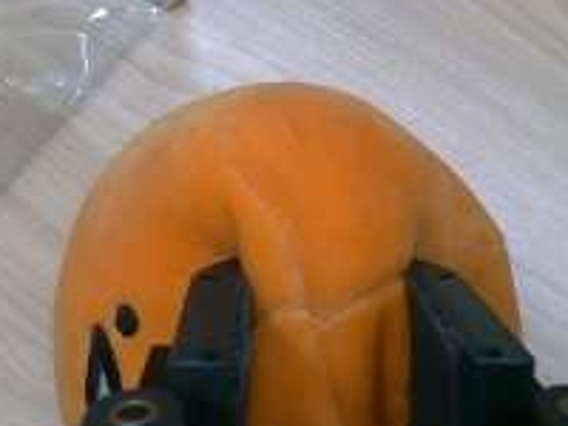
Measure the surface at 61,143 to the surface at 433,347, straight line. About 0.197 metres.
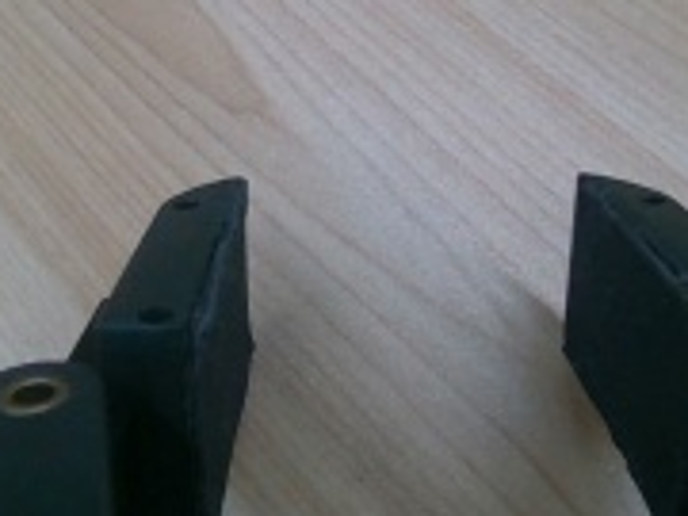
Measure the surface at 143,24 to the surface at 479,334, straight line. About 0.075 metres.
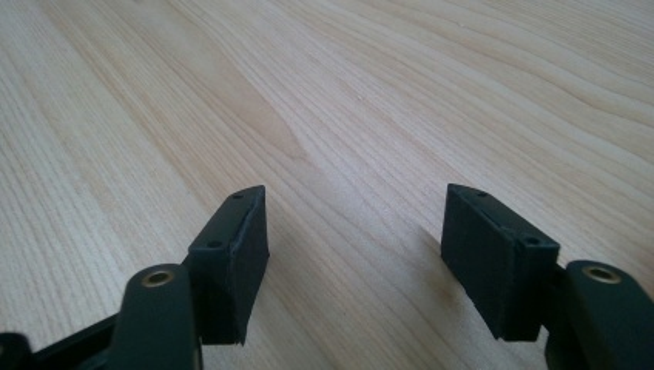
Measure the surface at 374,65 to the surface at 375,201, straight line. About 0.071 metres.
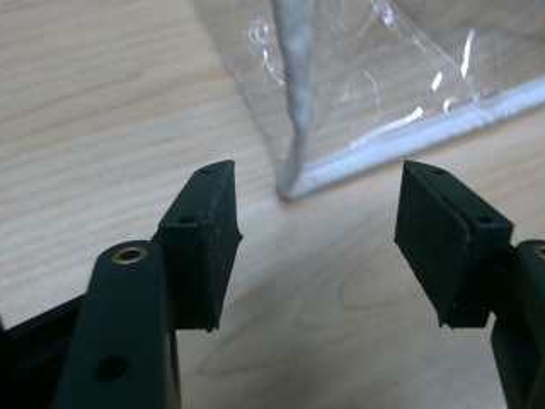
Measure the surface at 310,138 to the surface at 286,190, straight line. About 0.026 metres.
